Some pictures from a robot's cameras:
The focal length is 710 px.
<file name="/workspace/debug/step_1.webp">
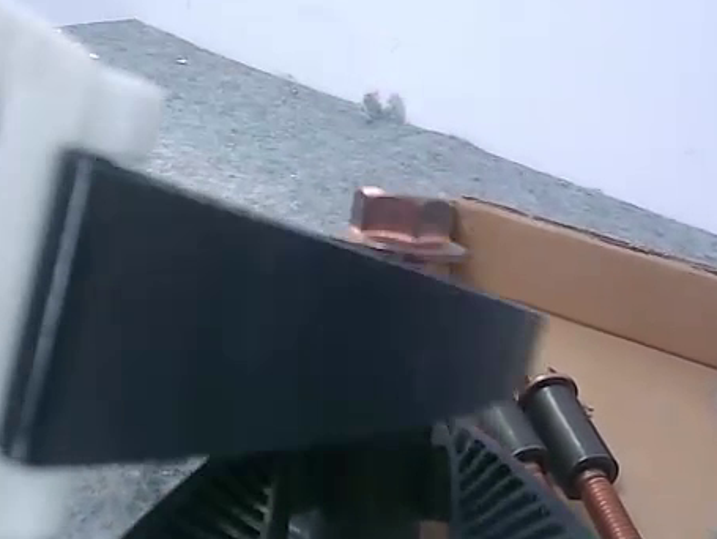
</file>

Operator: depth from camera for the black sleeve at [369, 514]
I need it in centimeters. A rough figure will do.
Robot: 11 cm
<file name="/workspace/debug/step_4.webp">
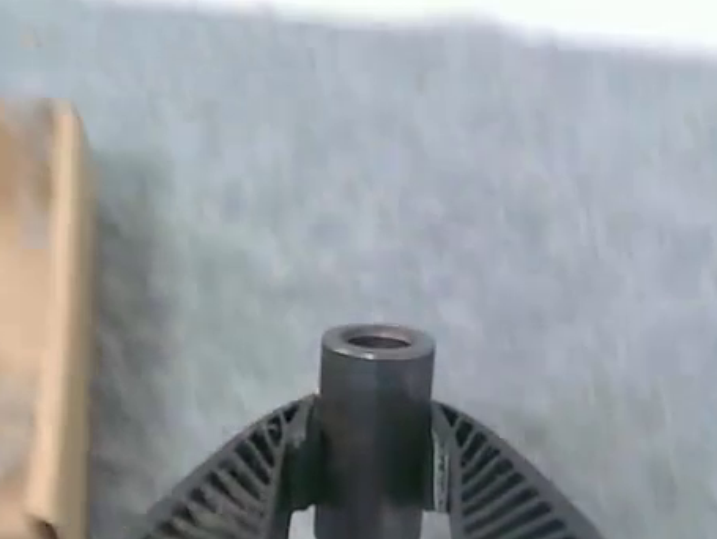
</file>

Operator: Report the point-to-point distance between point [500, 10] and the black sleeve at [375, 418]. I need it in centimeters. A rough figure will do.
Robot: 39 cm
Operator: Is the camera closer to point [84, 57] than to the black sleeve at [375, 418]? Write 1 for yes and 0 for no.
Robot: 0
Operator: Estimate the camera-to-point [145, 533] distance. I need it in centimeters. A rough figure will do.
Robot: 9 cm
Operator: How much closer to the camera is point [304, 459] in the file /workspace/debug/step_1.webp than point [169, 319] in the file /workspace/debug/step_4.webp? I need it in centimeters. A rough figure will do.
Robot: 17 cm
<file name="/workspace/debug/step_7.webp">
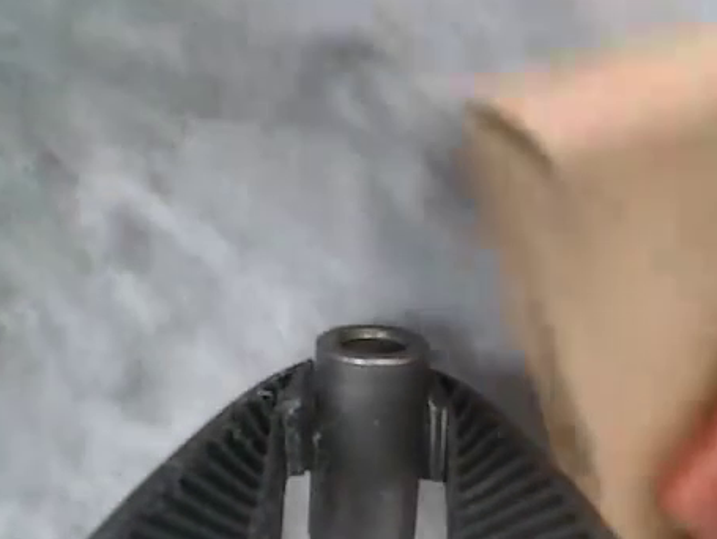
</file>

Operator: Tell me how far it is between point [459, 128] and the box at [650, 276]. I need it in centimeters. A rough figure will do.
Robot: 5 cm
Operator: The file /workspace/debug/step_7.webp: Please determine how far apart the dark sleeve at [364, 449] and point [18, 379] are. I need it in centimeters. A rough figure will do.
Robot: 6 cm
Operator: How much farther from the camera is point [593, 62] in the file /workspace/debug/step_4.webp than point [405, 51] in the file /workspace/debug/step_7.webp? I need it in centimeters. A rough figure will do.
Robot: 31 cm
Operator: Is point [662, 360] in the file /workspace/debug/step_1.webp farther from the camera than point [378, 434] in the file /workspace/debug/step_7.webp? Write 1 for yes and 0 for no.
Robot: 1
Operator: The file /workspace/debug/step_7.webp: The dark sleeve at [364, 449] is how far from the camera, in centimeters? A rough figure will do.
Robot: 12 cm
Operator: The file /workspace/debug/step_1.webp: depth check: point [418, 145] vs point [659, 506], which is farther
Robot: point [418, 145]
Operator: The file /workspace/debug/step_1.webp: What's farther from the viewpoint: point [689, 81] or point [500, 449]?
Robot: point [689, 81]
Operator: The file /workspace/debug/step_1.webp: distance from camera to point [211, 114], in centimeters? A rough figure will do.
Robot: 52 cm
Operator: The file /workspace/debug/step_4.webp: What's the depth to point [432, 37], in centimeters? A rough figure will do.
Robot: 42 cm
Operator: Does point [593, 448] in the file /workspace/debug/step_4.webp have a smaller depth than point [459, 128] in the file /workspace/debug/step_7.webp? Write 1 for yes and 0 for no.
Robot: 0
